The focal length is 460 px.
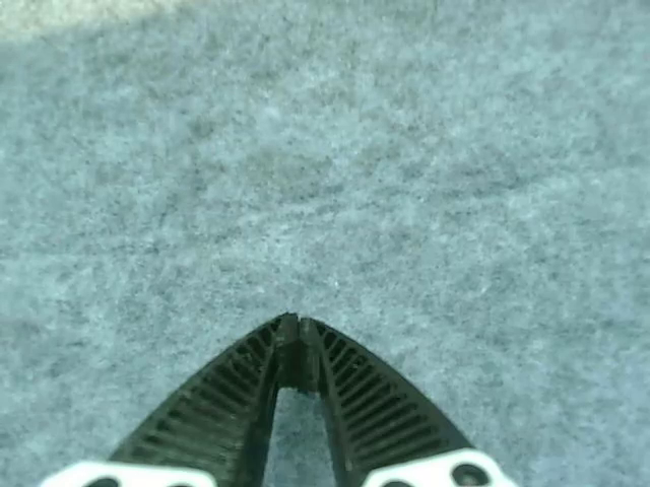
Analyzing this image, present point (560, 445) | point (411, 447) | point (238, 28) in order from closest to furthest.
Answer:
1. point (411, 447)
2. point (560, 445)
3. point (238, 28)

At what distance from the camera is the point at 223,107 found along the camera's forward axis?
13.9 centimetres

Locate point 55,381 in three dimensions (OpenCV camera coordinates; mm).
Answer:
(-81, 40, 132)

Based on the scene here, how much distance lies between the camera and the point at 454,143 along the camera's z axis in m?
0.133

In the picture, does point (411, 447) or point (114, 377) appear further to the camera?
point (114, 377)

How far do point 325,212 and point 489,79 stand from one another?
6.2cm

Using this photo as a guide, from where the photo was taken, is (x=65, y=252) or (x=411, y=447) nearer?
(x=411, y=447)

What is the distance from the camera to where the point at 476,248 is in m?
0.128

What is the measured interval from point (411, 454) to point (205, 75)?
12.0cm

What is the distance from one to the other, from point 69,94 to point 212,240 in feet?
0.219

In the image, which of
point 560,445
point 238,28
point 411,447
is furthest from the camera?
point 238,28

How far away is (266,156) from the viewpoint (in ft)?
0.447

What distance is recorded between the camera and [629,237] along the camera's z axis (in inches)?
4.95

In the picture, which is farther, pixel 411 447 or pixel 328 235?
pixel 328 235

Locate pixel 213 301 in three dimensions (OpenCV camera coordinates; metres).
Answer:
(-0.035, 0.017, 0.132)

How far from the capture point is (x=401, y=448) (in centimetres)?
8.0

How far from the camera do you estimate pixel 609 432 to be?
120 mm

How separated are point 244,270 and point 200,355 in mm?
27

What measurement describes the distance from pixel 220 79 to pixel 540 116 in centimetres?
9.5

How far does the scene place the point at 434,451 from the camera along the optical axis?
0.080 meters

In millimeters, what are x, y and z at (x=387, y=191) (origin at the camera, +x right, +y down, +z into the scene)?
(15, -15, 133)

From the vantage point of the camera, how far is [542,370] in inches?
4.84

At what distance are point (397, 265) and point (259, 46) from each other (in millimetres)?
79
